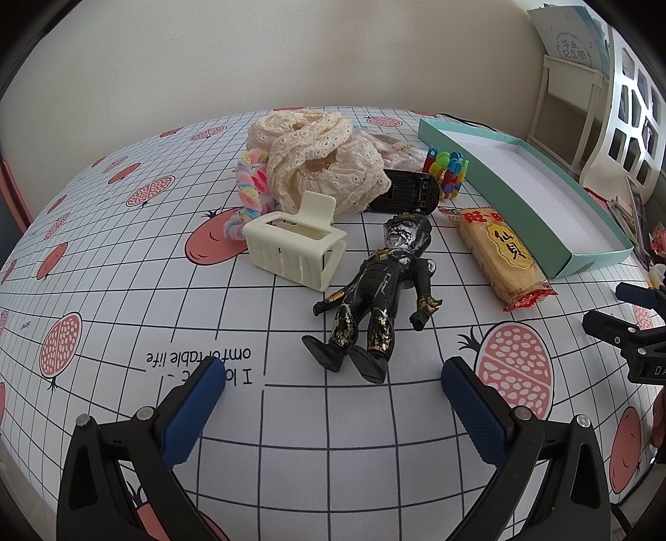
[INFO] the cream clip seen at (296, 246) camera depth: 12.4 cm
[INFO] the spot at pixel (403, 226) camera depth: 13.2 cm
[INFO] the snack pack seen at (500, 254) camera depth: 12.9 cm
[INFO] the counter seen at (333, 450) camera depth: 9.2 cm
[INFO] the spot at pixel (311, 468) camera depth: 8.6 cm
